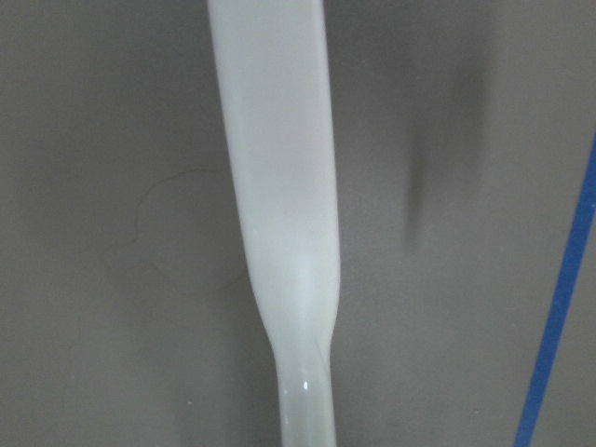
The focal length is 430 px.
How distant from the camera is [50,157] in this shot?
0.21 metres

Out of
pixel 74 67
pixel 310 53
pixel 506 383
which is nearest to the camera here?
pixel 310 53

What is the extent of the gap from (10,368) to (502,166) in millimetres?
299

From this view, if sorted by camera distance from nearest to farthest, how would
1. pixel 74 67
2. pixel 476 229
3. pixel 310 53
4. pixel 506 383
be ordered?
pixel 310 53 → pixel 74 67 → pixel 476 229 → pixel 506 383

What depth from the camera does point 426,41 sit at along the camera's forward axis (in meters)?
0.19

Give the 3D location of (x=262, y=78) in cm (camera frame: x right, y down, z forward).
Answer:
(-1.3, -5.1, 15.3)

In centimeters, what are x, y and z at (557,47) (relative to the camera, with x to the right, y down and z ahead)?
(11.6, -7.8, 19.3)

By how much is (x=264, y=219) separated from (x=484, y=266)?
5.08 inches

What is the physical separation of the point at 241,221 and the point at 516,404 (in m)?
0.20

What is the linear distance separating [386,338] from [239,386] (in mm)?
91

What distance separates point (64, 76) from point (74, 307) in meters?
0.12

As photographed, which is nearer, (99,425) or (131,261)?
(131,261)

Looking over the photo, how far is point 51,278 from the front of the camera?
23.7 centimetres

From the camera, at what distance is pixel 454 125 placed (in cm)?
20.5

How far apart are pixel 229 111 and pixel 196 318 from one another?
0.13 metres

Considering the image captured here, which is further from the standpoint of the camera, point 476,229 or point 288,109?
point 476,229

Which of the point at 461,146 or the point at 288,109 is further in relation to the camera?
the point at 461,146

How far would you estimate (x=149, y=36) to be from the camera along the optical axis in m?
0.20

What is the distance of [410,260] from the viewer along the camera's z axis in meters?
0.23

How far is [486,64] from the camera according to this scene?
0.642 ft

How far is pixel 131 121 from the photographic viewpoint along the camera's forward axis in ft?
0.68

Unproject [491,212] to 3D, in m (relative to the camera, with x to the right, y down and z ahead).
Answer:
(0.097, -0.005, 0.219)

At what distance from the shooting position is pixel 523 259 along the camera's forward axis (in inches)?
8.91
